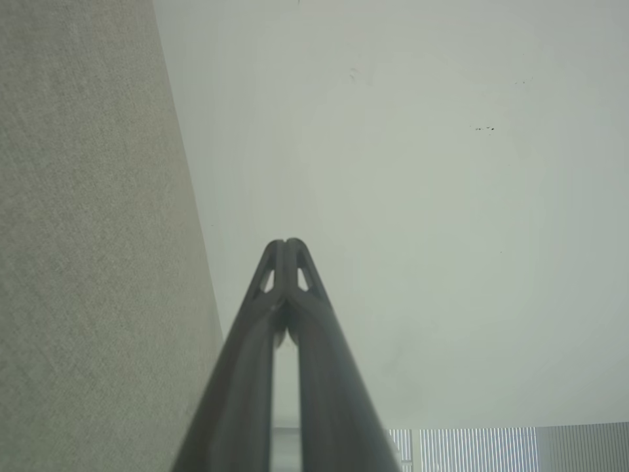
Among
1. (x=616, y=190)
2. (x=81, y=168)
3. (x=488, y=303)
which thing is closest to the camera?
(x=81, y=168)

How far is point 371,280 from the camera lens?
83.1cm

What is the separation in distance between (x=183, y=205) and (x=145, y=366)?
0.184 meters

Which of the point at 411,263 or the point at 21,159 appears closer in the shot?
the point at 21,159

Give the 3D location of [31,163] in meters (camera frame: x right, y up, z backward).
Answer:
(-0.148, 0.038, -0.155)

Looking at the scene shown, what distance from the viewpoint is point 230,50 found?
511 mm

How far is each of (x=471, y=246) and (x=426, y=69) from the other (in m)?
0.432

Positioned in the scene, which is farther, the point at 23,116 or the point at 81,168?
the point at 81,168

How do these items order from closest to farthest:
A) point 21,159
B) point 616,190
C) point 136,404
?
point 21,159 → point 136,404 → point 616,190

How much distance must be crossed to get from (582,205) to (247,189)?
29.74 inches

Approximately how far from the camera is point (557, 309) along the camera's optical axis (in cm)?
89.9

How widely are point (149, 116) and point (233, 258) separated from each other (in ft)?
1.643

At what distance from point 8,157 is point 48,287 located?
72 millimetres

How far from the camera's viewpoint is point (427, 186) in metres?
0.687

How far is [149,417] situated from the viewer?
11.18 inches

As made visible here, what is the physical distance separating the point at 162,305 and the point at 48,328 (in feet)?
0.470

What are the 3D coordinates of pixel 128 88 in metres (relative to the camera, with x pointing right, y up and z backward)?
(-0.154, 0.122, -0.251)

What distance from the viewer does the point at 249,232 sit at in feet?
2.364

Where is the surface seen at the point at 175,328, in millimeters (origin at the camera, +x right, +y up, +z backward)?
(-150, -100, -340)

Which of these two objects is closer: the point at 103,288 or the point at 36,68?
the point at 36,68

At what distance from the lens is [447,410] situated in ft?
3.526

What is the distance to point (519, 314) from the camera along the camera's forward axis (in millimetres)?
928

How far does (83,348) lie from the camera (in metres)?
0.197
